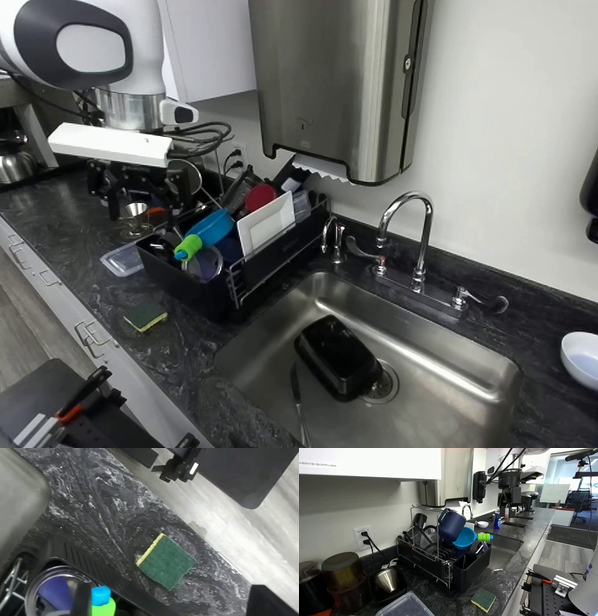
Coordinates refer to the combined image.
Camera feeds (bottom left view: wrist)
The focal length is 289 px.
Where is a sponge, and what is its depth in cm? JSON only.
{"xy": [166, 561], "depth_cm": 49.0}
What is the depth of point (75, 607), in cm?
13.0
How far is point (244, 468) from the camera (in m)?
0.52
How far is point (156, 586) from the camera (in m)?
0.51
